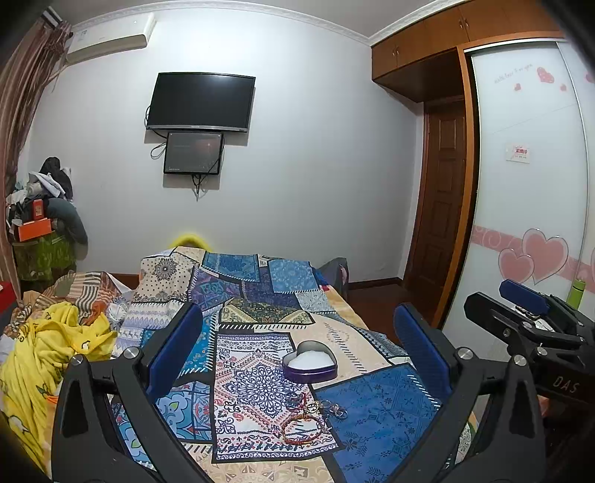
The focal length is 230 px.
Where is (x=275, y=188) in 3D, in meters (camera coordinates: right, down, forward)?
(-0.165, -0.377, 1.662)

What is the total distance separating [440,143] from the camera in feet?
5.775

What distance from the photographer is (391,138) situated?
6.283 ft

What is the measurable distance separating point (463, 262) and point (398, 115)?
159.3 centimetres

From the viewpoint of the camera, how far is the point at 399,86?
5.476 feet

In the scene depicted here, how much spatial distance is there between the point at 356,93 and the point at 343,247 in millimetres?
1411

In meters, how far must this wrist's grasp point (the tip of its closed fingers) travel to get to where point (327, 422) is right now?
0.274

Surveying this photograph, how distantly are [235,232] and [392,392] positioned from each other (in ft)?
4.942

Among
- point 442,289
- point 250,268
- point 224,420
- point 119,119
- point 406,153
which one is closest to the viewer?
point 224,420

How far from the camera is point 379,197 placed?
2014mm

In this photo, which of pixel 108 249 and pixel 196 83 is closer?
pixel 196 83

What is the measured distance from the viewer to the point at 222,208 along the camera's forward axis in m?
1.563

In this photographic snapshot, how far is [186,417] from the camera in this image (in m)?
0.224

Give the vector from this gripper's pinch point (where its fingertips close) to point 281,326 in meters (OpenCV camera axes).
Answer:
(-0.041, 0.177, 0.402)

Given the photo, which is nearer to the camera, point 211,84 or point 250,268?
point 250,268

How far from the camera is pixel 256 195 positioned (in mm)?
1626

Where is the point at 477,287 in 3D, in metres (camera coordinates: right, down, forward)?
(0.999, 0.265, 0.962)

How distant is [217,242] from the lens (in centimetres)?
160.6

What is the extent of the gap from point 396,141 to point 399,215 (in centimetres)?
75.4

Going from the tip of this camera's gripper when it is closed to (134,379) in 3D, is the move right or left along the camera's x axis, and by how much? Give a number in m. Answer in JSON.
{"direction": "left", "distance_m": 0.054}

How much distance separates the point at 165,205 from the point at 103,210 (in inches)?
20.93

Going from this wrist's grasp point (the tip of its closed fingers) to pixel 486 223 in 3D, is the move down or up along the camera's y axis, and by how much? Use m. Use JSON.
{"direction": "up", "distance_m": 0.125}

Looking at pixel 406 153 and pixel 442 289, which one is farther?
pixel 406 153

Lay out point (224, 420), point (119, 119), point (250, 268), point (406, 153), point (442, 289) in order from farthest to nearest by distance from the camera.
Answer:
point (406, 153)
point (442, 289)
point (119, 119)
point (250, 268)
point (224, 420)

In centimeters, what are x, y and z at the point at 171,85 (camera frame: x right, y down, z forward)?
(-87.4, -106.3, 112.8)

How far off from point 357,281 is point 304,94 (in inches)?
69.54

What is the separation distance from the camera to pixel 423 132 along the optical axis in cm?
194.8
